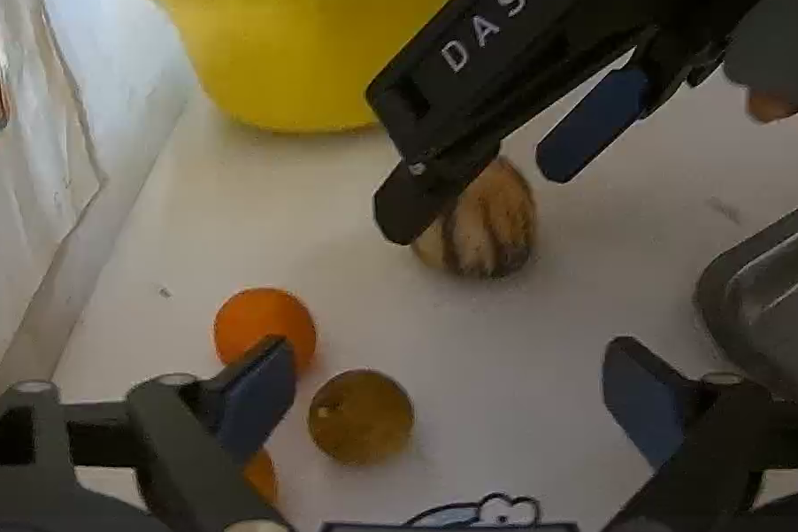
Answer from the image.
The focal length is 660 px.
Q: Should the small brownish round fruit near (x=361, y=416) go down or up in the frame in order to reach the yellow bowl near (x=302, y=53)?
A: up
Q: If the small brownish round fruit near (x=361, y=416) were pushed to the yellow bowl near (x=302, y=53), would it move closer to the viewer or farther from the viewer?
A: farther
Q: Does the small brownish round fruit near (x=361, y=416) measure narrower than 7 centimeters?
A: yes
